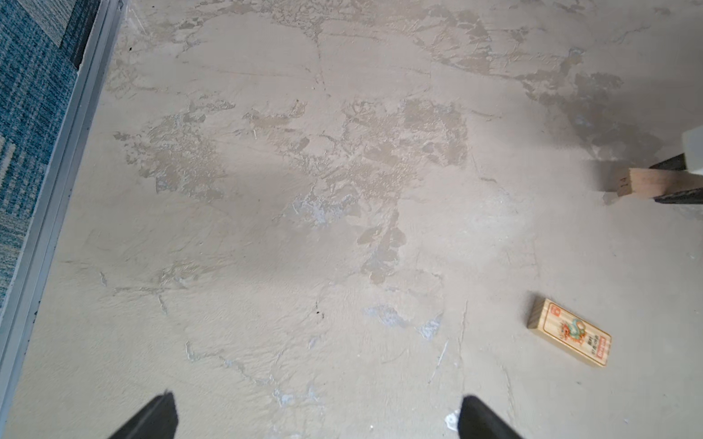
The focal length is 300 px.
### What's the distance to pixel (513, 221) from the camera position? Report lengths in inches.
The camera is 13.2in from pixel (513, 221).

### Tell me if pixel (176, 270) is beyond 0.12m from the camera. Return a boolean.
true

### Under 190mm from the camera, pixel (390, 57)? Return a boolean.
false

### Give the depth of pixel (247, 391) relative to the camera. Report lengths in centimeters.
Estimated at 25.5cm.

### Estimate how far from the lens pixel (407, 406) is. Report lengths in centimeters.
Around 27.0cm.

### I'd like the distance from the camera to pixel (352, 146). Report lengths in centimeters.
It's about 33.9cm away.

